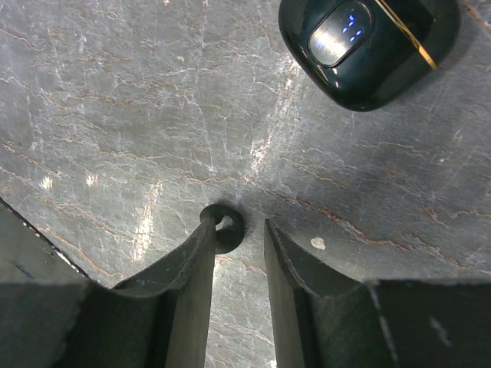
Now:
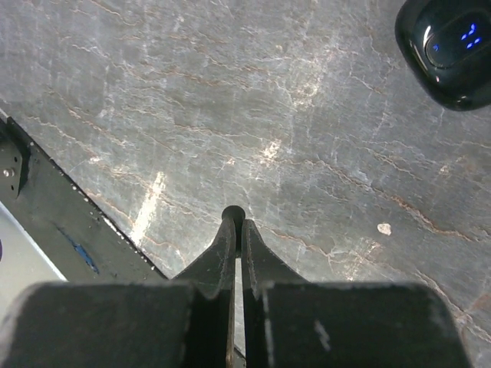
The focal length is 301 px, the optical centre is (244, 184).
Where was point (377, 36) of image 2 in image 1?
[273, 35]
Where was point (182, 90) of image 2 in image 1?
[100, 115]
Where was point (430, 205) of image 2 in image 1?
[358, 215]
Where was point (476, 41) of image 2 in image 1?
[358, 32]
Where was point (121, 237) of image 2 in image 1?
[76, 270]
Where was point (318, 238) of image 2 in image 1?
[256, 257]
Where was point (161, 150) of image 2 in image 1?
[94, 179]
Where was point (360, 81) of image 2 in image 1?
[266, 86]
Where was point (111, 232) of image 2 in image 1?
[66, 266]
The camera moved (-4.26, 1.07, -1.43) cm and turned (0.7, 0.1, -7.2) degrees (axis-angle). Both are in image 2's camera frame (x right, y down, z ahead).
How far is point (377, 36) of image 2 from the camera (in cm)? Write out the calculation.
Match in image 1: (273, 35)
Lens distortion: small
Without the rotation = (273, 35) rotated by (-0.7, -0.1, 7.2) degrees = (290, 44)
Disparity in x = 290 - 377 = -87 px
Pixels from centre = 290 - 244 = 46 px
Depth = (focal length * move right - pixels from centre * move ahead) / disparity = (301 * (-4.26) - 46 * (-1.43)) / (-87) = (-1282.26 - (-65.78)) / (-87) = -1216.48 / (-87) = 14.0 cm
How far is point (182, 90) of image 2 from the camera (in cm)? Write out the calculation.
Match in image 1: (100, 115)
Lens distortion: small
Without the rotation = (100, 115) rotated by (-0.7, -0.1, 7.2) degrees = (109, 101)
Disparity in x = 109 - 182 = -73 px
Pixels from centre = 109 - 244 = -135 px
Depth = (focal length * move right - pixels from centre * move ahead) / disparity = (301 * (-4.26) - (-135) * (-1.43)) / (-73) = (-1282.26 - 193.05) / (-73) = -1475.31 / (-73) = 20.2 cm
